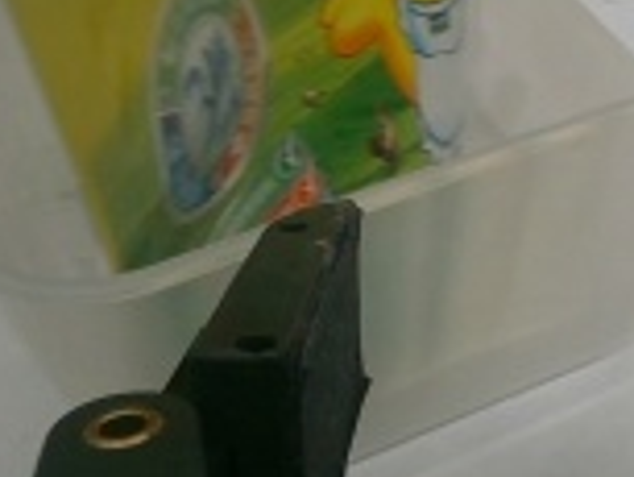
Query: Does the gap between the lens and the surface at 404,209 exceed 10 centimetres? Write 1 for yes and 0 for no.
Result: 1
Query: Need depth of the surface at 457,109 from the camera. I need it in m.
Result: 0.204 metres.
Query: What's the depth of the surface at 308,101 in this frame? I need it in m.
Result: 0.177 metres.
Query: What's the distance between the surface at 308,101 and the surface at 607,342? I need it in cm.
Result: 8.9 centimetres.
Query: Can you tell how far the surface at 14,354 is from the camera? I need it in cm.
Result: 22.3 centimetres.
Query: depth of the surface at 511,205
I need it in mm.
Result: 146 millimetres.
